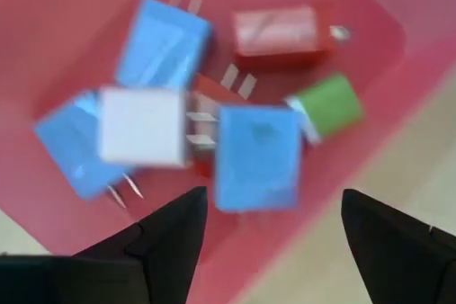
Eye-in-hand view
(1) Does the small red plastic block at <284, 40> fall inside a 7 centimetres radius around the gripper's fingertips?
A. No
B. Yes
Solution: A.
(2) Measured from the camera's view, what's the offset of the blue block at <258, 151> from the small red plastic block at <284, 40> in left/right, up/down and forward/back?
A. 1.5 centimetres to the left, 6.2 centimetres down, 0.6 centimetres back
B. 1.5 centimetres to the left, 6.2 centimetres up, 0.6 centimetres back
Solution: A.
